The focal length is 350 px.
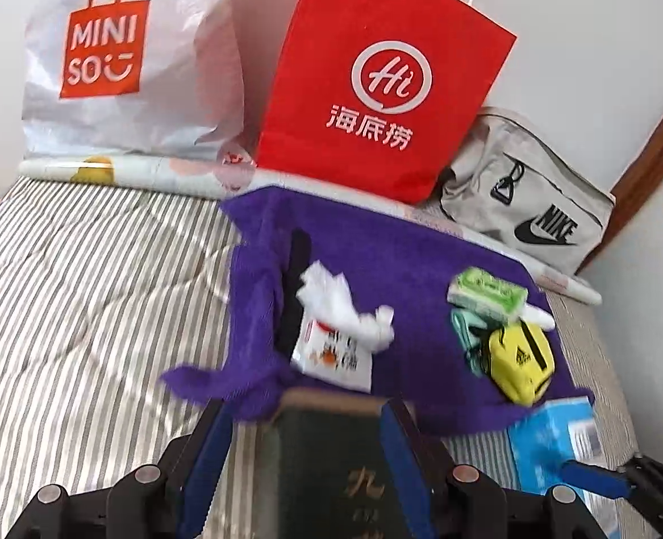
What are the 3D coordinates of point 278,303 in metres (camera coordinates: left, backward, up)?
(0.037, -0.241, -0.023)

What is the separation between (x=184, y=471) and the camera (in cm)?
6.9

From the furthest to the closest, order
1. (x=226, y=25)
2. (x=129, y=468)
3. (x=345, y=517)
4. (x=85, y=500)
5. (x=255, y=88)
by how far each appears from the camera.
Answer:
1. (x=255, y=88)
2. (x=226, y=25)
3. (x=129, y=468)
4. (x=345, y=517)
5. (x=85, y=500)

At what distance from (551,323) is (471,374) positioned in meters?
0.13

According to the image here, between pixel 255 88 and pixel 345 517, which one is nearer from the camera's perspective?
pixel 345 517

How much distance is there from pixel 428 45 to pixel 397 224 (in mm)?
199

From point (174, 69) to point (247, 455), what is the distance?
0.30 m

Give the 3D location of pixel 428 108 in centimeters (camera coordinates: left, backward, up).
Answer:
(-10.9, -35.0, 18.1)

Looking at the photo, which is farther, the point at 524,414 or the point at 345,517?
the point at 524,414

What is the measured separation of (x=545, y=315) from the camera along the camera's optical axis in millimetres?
331

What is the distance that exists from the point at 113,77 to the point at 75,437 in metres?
0.28

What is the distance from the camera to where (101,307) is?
0.22m

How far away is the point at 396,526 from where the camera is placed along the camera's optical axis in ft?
0.43

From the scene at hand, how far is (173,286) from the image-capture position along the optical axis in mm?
252

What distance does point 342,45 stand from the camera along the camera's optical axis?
0.30 meters

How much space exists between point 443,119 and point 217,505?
41.6 cm

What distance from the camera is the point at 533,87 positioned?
43.1cm

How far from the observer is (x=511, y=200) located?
16.59 inches

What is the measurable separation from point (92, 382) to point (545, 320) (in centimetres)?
42.0

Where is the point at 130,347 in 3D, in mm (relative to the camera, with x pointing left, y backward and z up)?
(137, -205, -50)

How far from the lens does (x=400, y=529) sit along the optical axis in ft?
0.43

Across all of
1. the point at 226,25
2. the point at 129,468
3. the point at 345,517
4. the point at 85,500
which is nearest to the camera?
the point at 85,500

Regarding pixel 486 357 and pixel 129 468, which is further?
pixel 486 357
